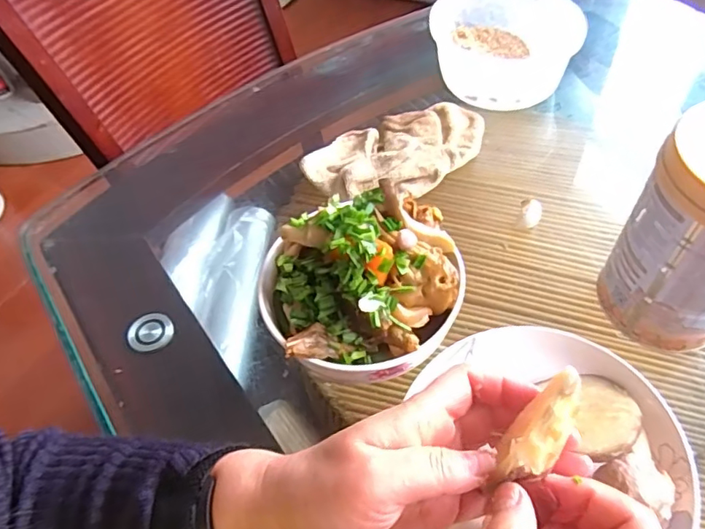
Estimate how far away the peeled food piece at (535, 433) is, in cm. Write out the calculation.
Endpoints: (576, 371), (492, 484)
Physical size ≈ 6.4 cm
Size in the image = √((576 - 492)² + (484 - 371)²) = 141 px
Focal length ≈ 540 px
Depth = focal length · physical size / size in the image = 540 · 6.4 / 141 = 24.5 cm
